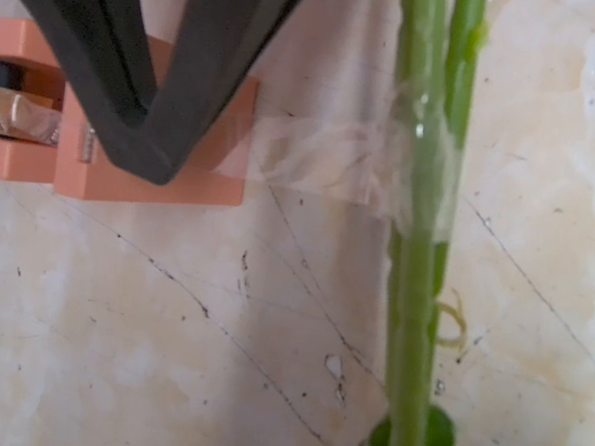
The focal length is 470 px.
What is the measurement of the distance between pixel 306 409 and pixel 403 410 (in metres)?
0.095

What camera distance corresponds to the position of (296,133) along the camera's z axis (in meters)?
0.161

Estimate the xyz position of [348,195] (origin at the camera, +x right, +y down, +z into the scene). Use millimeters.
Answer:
(17, -8, 149)

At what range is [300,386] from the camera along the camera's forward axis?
16.0 cm

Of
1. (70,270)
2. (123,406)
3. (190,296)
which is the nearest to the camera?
(190,296)

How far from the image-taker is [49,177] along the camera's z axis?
15.9 cm

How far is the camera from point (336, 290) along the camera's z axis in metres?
0.152

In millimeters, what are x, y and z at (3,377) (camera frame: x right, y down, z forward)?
(-133, 67, 260)

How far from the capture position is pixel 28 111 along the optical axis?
0.156 m

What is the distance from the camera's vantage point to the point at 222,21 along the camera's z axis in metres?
0.080

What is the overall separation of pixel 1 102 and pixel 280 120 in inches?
3.11

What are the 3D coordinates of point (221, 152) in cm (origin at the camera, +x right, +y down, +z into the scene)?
(-2.3, -2.2, 16.3)

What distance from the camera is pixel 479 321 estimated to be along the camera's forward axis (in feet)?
0.410

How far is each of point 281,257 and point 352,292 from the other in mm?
29

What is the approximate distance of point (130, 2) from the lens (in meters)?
0.104

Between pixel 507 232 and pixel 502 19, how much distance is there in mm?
56

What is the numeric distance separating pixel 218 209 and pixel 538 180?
0.112 m

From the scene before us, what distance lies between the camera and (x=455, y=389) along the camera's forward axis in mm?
129

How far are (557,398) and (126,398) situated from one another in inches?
6.49

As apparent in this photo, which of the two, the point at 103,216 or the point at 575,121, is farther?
the point at 103,216

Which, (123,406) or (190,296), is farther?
(123,406)

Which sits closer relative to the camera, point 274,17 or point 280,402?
point 274,17

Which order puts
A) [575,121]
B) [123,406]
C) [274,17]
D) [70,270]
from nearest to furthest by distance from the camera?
[274,17] → [575,121] → [123,406] → [70,270]
